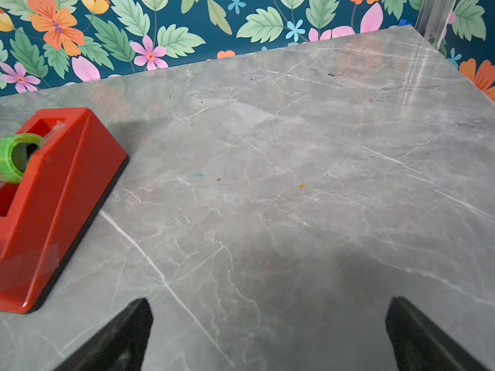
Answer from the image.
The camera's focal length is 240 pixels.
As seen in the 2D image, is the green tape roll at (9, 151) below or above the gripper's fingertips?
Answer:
above
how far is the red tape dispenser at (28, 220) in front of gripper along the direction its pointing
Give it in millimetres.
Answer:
76 mm
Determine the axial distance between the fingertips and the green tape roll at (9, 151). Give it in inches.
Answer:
4.2 in
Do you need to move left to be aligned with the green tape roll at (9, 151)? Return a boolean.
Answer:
true
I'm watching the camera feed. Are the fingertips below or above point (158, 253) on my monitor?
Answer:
below
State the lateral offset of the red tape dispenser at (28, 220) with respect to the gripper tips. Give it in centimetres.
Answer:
left 16.7 cm
